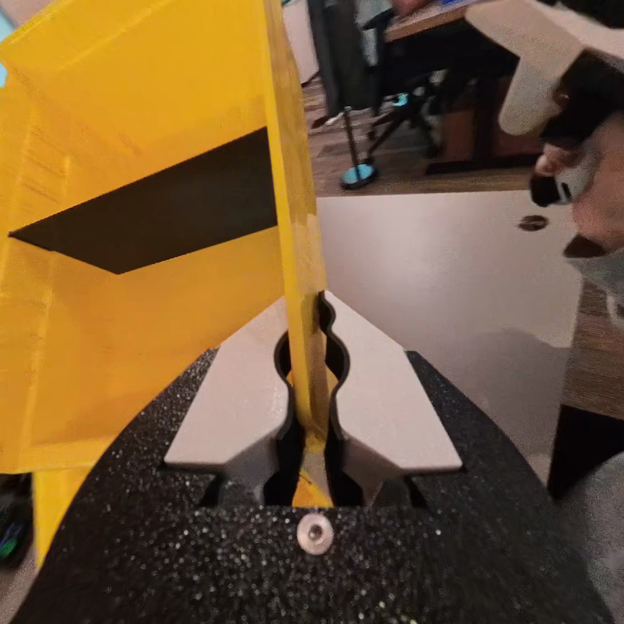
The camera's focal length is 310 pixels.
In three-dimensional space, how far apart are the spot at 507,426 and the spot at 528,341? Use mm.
~100 mm

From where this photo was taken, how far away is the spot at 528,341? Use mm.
The camera is 327 mm from the spot at 528,341.

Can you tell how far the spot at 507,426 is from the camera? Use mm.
Maybe 285 mm.

